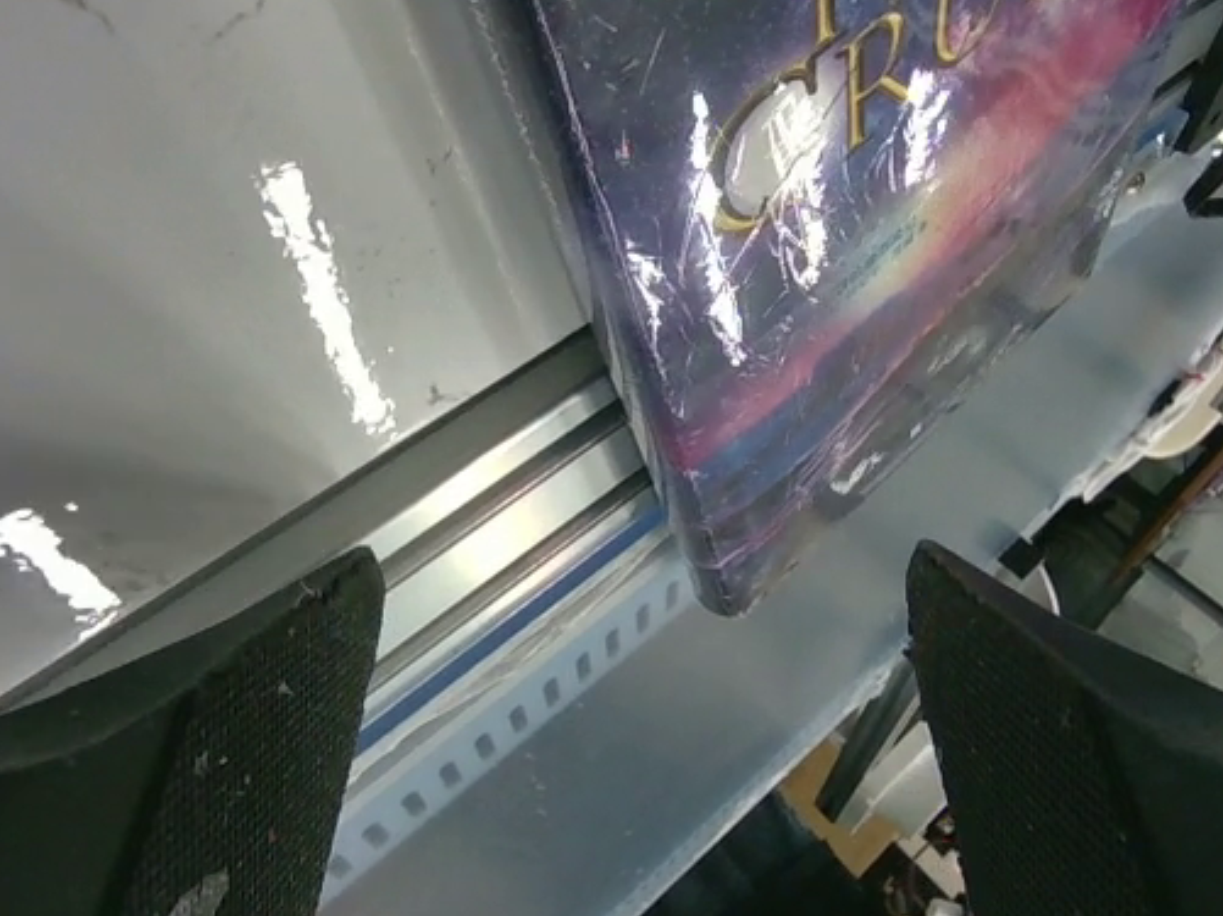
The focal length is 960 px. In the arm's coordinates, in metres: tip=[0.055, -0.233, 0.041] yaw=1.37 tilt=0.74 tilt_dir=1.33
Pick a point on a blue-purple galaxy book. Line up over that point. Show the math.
Blue-purple galaxy book: at (860, 76)
Where the gripper would land: (498, 422)
Error right in the picture ≈ 0.052 m
Error up in the picture ≈ 0.055 m
Picture right, in the arm's axes = (cos(yaw), sin(yaw)) = (cos(1.37), sin(1.37)) = (0.199, 0.980)
Picture up, in the arm's axes = (-sin(yaw), cos(yaw)) = (-0.980, 0.199)
Move = error right · picture right + error up · picture up = 0.052 · (0.199, 0.980) + 0.055 · (-0.980, 0.199) = (-0.044, 0.062) m
Goal = tip + move = (0.055, -0.233) + (-0.044, 0.062) = (0.011, -0.171) m
Distance to move = √((-0.044)² + 0.062²) = 0.076 m
Lined up to begin with (within 0.02 m)? 0.076 ≥ 0.02, so no
